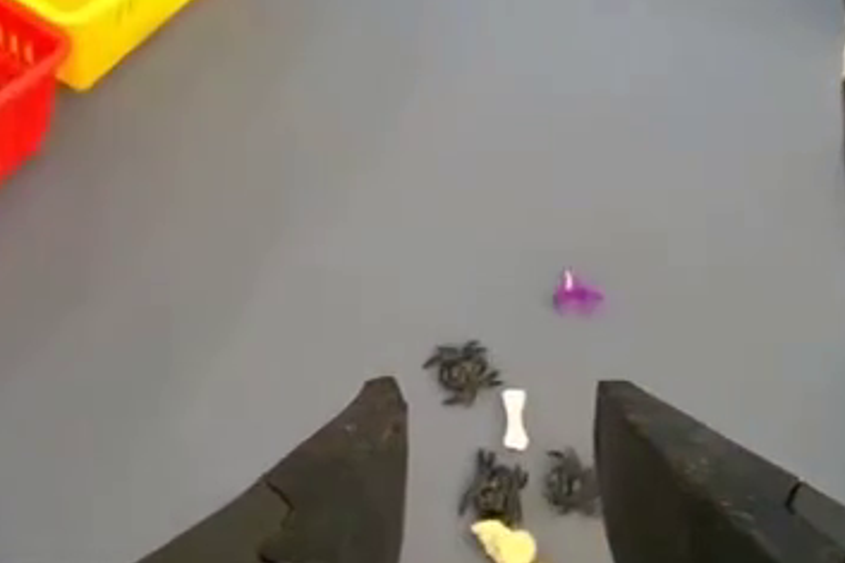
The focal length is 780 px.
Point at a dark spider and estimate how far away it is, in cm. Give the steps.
Position in the image: (465, 374)
Edge pixels: (447, 345), (476, 394)
Size in pixels = √((476 − 447)² + (394 − 345)²) = 57 px
Real size ≈ 2.4 cm
Distance from the camera = focal length × real size / size in pixels = 780 × 2.4 / 57 = 32.8 cm
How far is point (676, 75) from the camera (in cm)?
45.7
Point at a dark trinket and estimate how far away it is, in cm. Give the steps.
Position in the image: (573, 494)
Edge pixels: (570, 449), (570, 511)
Size in pixels = 511 − 449 = 62 px
Real size ≈ 2.5 cm
Distance from the camera = focal length × real size / size in pixels = 780 × 2.5 / 62 = 31.5 cm
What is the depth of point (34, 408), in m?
0.275
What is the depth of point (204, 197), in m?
0.334
